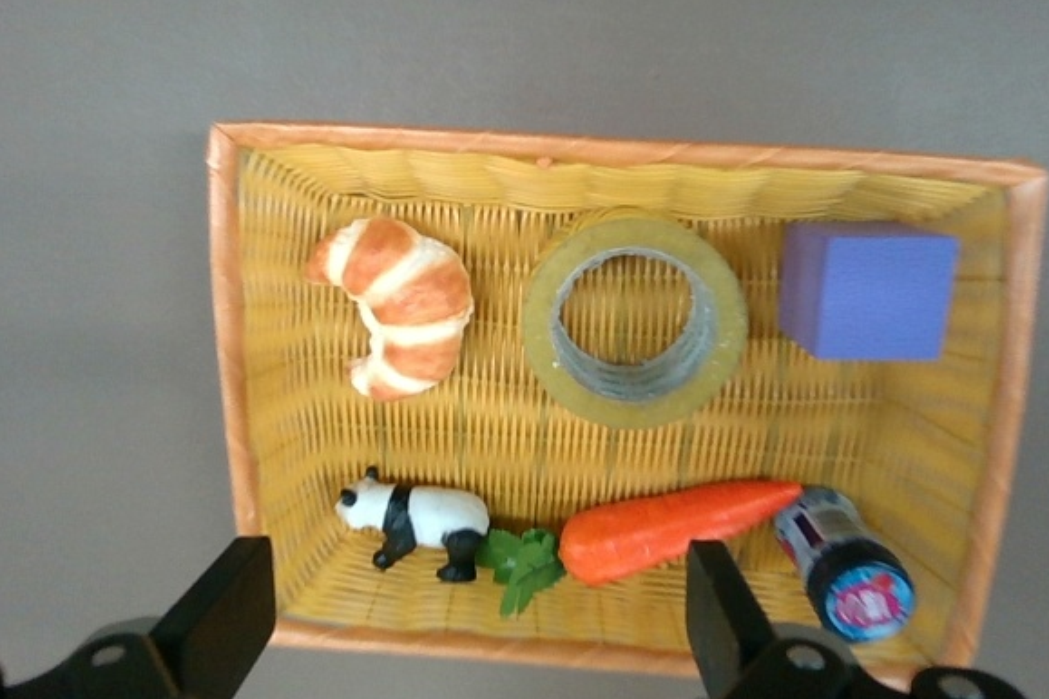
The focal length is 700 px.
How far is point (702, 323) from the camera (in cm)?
37.3
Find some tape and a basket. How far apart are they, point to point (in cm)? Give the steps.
Tape: pixel (649, 393), depth ≈ 36.9 cm
Basket: pixel (914, 439), depth ≈ 39.4 cm
Offset in the image plane ≈ 15.7 cm
Depth offset = 39.4 - 36.9 = 2.5 cm
Straight-line distance = √(offset in the image plane² + depth offset²) = √(15.7² + 2.5²) = 15.9 cm
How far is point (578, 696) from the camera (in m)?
0.467
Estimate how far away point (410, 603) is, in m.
0.408
